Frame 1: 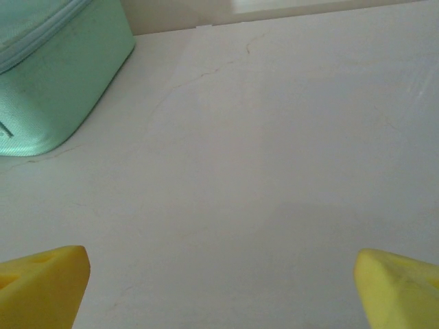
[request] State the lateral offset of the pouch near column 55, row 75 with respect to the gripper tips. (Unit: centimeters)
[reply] left 14.3 centimetres
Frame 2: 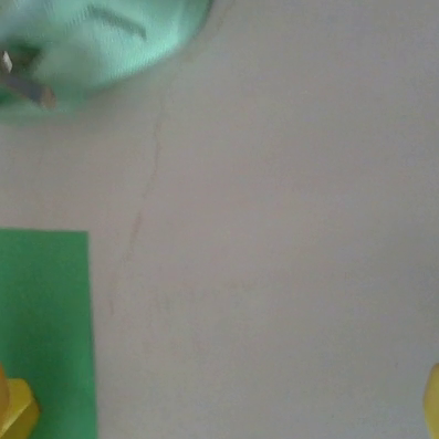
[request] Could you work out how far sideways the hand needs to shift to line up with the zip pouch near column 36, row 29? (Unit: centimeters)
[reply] left 7.9 centimetres
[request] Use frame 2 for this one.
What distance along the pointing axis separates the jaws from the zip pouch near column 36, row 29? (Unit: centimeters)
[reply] 13.8 centimetres
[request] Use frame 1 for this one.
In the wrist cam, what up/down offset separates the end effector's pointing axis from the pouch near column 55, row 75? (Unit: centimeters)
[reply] up 3.7 centimetres
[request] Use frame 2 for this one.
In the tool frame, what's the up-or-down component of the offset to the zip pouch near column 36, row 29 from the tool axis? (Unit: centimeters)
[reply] up 6.5 centimetres
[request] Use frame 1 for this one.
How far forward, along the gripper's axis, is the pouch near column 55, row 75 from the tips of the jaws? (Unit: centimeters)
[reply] 16.9 centimetres
